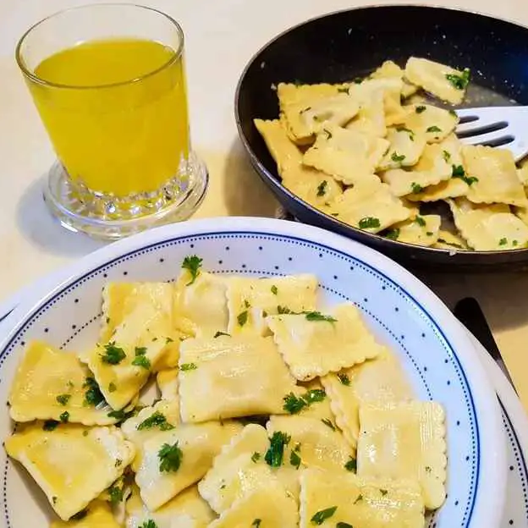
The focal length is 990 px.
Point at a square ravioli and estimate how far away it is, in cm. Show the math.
Position in the image: (70, 462)
Endpoints: (8, 453), (124, 467)
Size in pixels = √((124 - 8)² + (467 - 453)²) = 117 px
Physical size ≈ 4.3 cm
Depth = focal length · physical size / size in pixels = 990 · 4.3 / 117 = 36.4 cm
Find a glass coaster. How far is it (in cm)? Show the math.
Position in the image: (126, 214)
Endpoints: (52, 211), (204, 195)
Size in pixels = √((204 - 52)² + (211 - 195)²) = 153 px
Physical size ≈ 7.3 cm
Depth = focal length · physical size / size in pixels = 990 · 7.3 / 153 = 47.2 cm
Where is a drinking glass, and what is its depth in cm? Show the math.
Position in the image: (113, 118)
Endpoints: (88, 6), (139, 229)
Size in pixels = √((139 - 88)² + (229 - 6)²) = 229 px
Physical size ≈ 10.6 cm
Depth = focal length · physical size / size in pixels = 990 · 10.6 / 229 = 45.8 cm
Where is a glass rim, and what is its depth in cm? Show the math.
Position in the image: (107, 84)
Endpoints: (15, 58), (183, 41)
Size in pixels = √((183 - 15)² + (58 - 41)²) = 169 px
Physical size ≈ 7.4 cm
Depth = focal length · physical size / size in pixels = 990 · 7.4 / 169 = 43.3 cm
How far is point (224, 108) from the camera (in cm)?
53.5
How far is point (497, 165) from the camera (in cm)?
47.2
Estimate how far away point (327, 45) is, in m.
0.52
